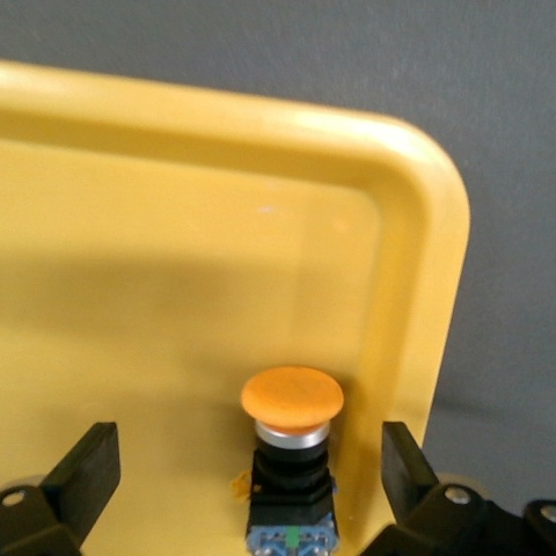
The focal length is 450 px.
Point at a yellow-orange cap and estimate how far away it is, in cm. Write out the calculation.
Pixel: (294, 400)
Edge pixels: (241, 400), (343, 400)
Size in pixels = 343 - 241 = 102 px
Real size: about 3.8 cm
Depth = focal length * real size / size in pixels = 450 * 3.8 / 102 = 16.8 cm
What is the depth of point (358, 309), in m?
0.18
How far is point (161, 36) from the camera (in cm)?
16.5
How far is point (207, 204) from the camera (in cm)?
17.6
